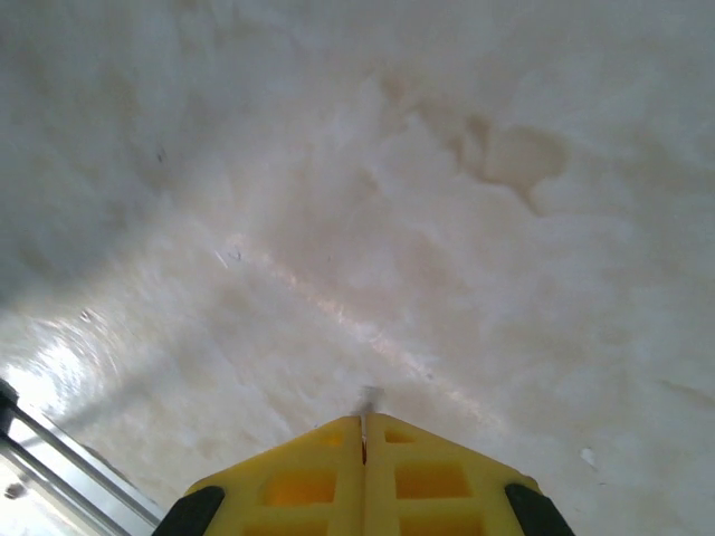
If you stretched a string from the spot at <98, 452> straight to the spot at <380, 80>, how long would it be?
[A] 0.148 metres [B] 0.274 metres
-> B
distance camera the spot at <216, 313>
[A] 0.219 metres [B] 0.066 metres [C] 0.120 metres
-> A
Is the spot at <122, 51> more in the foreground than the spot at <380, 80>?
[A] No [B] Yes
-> A
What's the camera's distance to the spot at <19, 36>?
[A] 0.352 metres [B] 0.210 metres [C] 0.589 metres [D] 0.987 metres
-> B
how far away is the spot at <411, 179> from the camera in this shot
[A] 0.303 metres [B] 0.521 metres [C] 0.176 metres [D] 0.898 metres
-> C
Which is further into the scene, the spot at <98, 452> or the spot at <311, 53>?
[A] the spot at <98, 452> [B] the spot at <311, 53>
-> A
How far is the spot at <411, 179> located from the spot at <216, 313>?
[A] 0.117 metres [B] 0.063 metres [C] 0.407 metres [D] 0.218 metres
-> A
